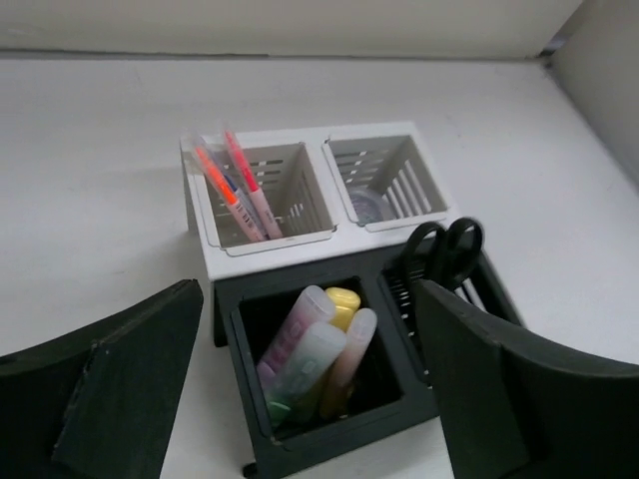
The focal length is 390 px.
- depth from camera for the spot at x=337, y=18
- 20.5 inches
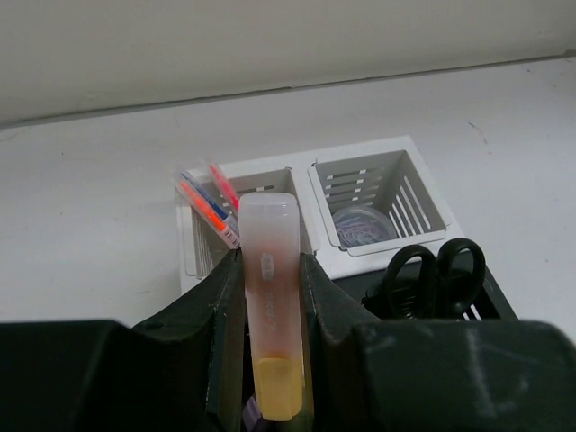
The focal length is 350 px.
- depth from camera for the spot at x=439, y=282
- 7.9 inches
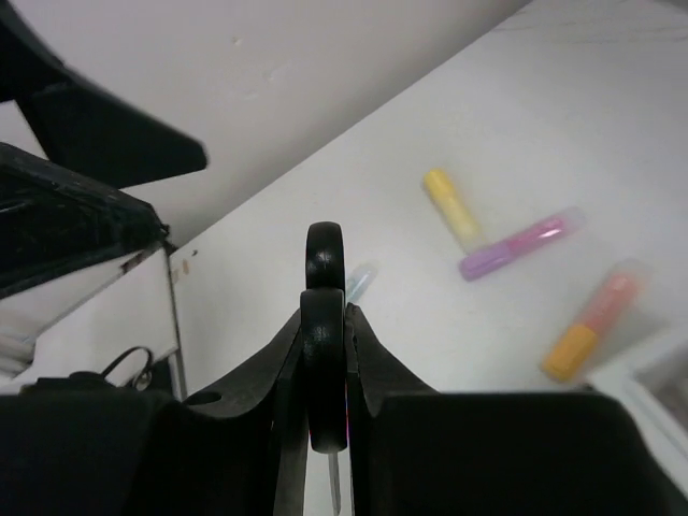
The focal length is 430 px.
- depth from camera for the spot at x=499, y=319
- 14.8 inches
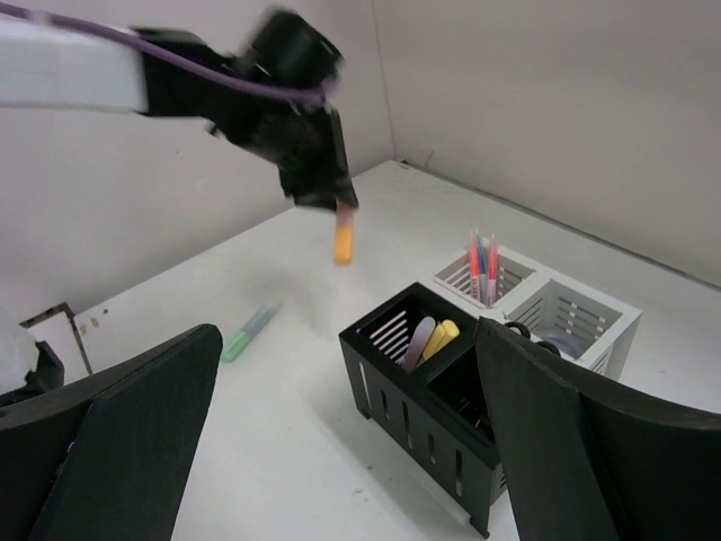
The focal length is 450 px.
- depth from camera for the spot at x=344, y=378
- 21.8 inches
